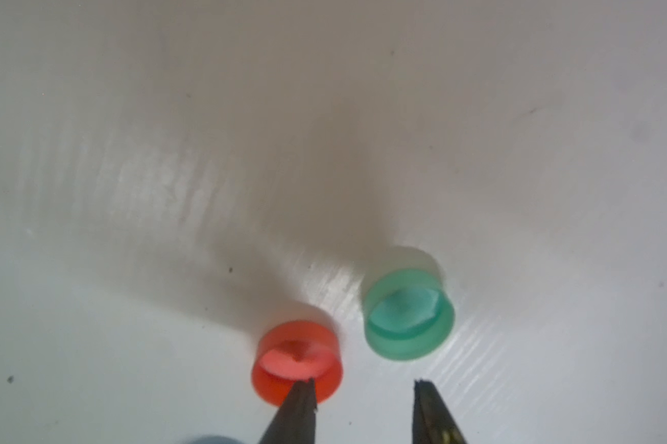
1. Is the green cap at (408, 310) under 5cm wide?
Yes
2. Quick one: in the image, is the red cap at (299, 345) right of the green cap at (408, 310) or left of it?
Left
